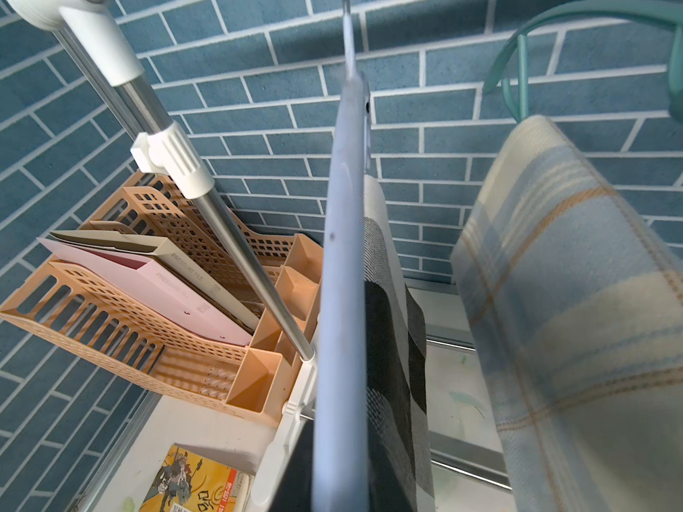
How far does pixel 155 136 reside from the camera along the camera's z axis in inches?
7.77

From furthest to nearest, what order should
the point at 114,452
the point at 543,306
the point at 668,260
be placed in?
the point at 114,452 → the point at 543,306 → the point at 668,260

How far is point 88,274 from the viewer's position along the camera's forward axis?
38.8cm

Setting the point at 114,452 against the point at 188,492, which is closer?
the point at 188,492

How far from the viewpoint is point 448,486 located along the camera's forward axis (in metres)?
0.378

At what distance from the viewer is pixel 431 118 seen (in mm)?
375

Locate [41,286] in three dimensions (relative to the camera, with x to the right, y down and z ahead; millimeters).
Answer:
(-428, 40, 389)

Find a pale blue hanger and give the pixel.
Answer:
[343,267]

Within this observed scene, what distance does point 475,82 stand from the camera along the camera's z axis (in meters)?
0.333

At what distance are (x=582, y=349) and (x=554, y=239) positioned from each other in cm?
6.7

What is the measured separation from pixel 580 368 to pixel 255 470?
0.190m

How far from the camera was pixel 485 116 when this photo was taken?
0.355 metres

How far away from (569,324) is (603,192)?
78 millimetres

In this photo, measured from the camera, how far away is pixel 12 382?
390 millimetres

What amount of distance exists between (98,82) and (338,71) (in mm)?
390

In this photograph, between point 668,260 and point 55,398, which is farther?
point 55,398

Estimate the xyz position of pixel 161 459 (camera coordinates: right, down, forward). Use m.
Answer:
(-0.302, 0.318, 0.459)

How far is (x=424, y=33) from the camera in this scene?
1.033 feet
